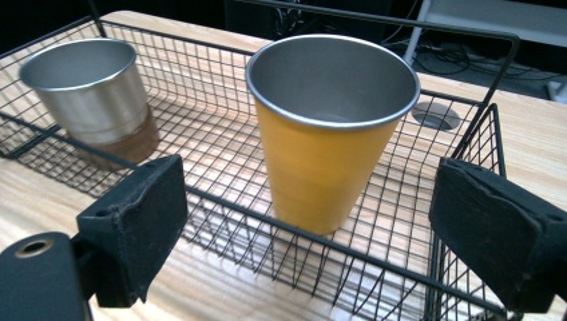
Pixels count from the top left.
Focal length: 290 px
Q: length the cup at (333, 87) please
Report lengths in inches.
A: The true length of the cup at (333, 87), not its pixel size, is 4.0 in.
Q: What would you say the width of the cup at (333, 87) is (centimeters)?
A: The real-world width of the cup at (333, 87) is close to 7.3 cm.
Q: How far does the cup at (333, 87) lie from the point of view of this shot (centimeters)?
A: From where the picture was taken, the cup at (333, 87) is about 19.5 cm away.
